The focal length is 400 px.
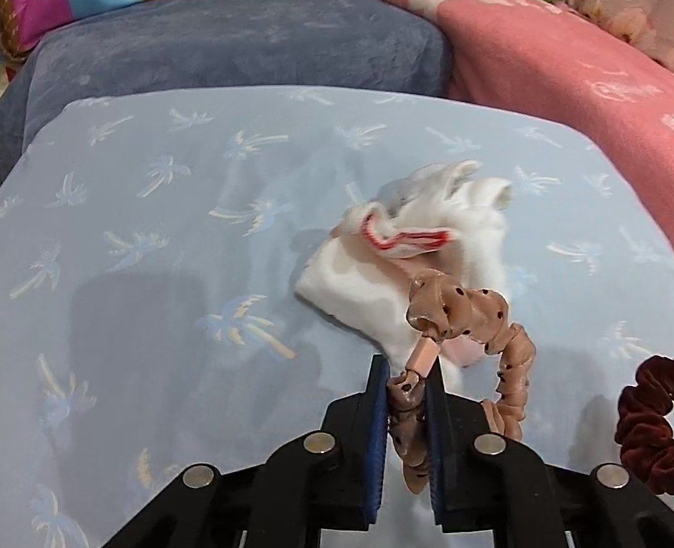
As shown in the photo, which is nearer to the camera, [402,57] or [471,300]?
[471,300]

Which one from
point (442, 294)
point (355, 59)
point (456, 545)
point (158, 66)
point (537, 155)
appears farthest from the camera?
point (355, 59)

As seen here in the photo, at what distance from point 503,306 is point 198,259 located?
188 mm

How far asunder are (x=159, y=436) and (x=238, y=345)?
67 mm

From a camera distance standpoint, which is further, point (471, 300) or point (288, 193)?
point (288, 193)

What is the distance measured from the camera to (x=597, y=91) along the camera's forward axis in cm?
42.2

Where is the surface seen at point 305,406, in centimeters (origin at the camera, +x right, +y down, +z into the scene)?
(-1.8, 6.6, 19.2)

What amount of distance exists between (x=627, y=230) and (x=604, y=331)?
0.142 m

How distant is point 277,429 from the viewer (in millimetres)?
183

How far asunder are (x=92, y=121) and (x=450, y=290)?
16.09 inches

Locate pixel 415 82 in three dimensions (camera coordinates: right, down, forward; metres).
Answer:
(0.132, -0.349, 0.655)

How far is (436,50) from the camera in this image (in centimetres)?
62.5

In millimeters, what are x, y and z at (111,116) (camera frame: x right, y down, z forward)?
(-245, -159, 345)

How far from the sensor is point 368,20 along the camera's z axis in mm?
597

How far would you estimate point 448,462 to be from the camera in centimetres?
7.3

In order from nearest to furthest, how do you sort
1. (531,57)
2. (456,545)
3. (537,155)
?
(456,545) → (537,155) → (531,57)

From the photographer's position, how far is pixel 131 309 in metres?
0.217

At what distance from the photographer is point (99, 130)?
330mm

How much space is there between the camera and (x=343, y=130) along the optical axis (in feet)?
1.111

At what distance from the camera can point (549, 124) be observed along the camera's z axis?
410 millimetres

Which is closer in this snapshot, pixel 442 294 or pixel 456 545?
pixel 442 294

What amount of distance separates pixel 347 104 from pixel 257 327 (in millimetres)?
253

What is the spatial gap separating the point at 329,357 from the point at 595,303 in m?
0.195
